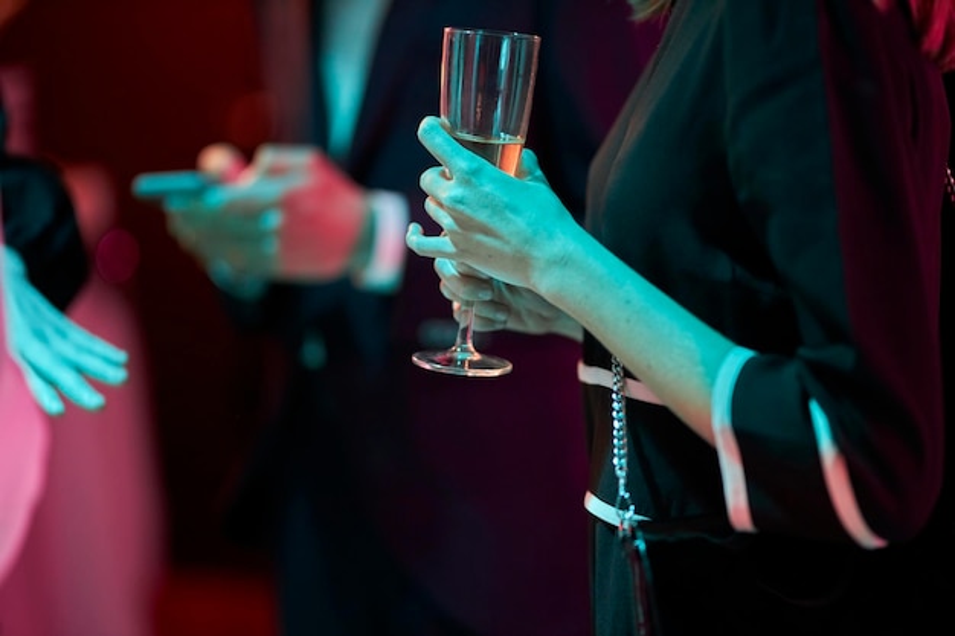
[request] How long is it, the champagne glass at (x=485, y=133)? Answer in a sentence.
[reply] The overall length of the champagne glass at (x=485, y=133) works out to 19.5 cm.
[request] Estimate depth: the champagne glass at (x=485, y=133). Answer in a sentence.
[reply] The z-distance from the camera to the champagne glass at (x=485, y=133) is 103.9 cm.
